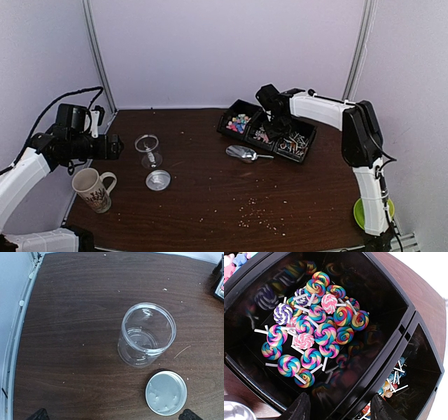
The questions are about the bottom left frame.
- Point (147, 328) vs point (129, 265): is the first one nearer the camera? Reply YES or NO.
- YES.
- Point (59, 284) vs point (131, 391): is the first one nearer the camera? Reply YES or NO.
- NO.
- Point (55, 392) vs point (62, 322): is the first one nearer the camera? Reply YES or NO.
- YES.
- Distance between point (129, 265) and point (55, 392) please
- Going straight from point (129, 265) to point (55, 392) covers 38.5cm.
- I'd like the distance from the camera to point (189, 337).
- From where the picture was taken, point (189, 337) is about 33.4cm away.
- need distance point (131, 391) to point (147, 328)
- The Euclidean distance from point (131, 391) to point (147, 328) measures 13.7cm.
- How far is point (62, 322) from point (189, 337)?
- The vector from point (62, 322) to point (189, 337) has a length of 29.4cm.
